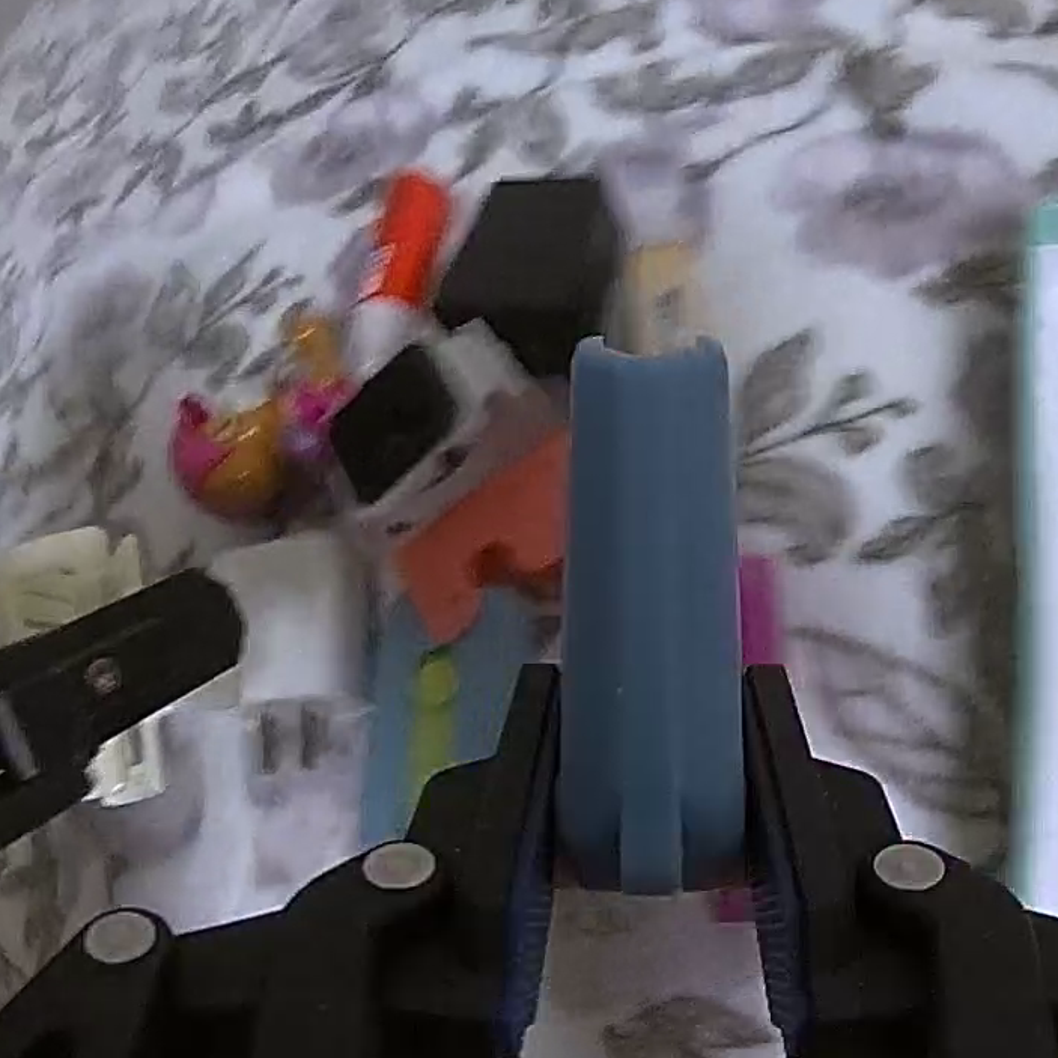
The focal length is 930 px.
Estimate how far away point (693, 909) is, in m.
0.179
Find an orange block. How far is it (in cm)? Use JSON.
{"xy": [501, 532], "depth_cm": 21.4}
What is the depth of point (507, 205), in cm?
25.7
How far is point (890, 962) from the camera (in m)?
0.069
